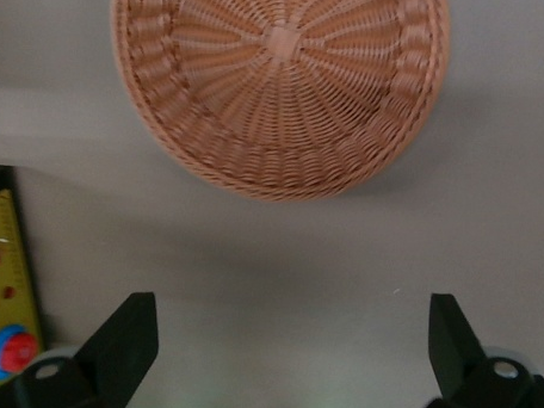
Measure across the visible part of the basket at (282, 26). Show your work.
True size ≈ 28.8 cm
Edges: (113, 29), (447, 29)
Size in pixels = 447 - 113 = 334 px
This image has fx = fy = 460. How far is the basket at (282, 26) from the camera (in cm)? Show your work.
Depth = focal length · true size / size in pixels = 460 · 28.8 / 334 = 39.7 cm
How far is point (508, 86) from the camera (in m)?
0.444
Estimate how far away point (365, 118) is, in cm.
45.3
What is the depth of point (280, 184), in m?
0.449
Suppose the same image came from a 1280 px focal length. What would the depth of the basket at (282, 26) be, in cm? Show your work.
Depth = focal length · true size / size in pixels = 1280 · 28.8 / 334 = 110.4 cm
